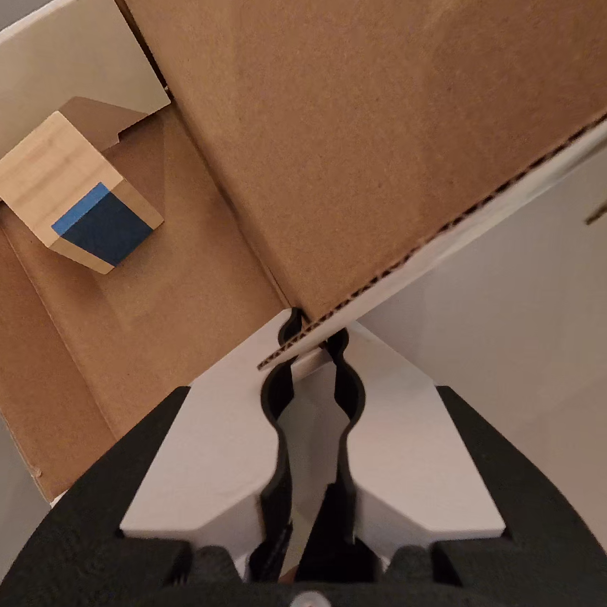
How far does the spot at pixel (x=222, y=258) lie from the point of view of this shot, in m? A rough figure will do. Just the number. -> 0.19
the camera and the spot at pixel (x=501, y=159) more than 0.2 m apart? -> no
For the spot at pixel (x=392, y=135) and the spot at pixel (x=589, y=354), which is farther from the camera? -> spot at pixel (x=589, y=354)
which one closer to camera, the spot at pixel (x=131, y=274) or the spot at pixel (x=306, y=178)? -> spot at pixel (x=306, y=178)
